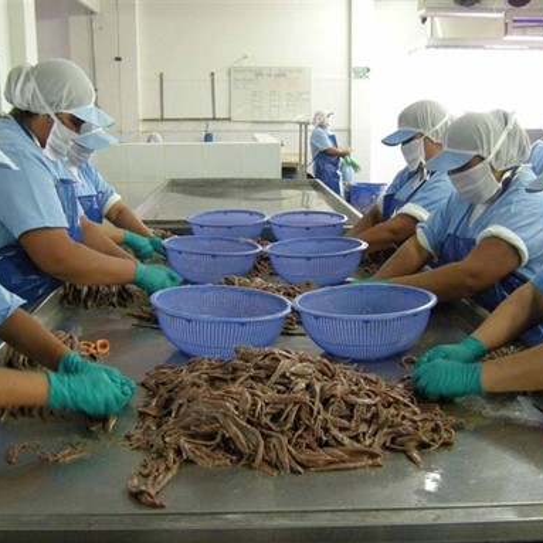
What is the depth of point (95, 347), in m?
2.344
